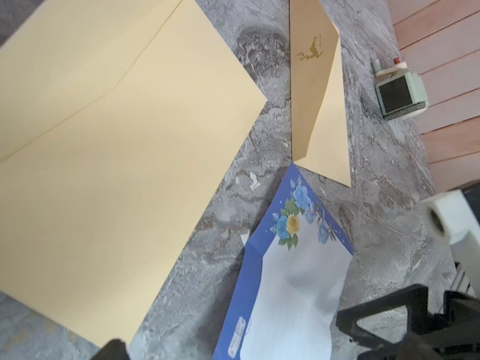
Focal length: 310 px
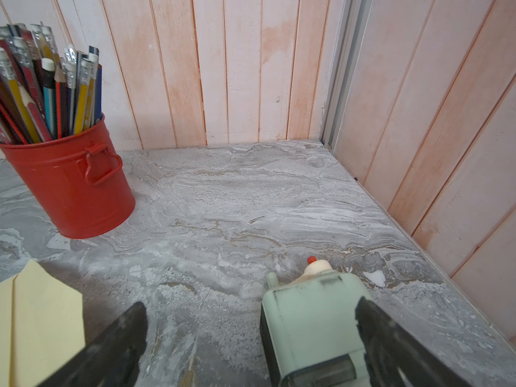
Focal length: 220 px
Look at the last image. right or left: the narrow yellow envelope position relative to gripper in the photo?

Left

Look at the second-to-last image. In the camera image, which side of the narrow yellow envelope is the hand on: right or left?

Left

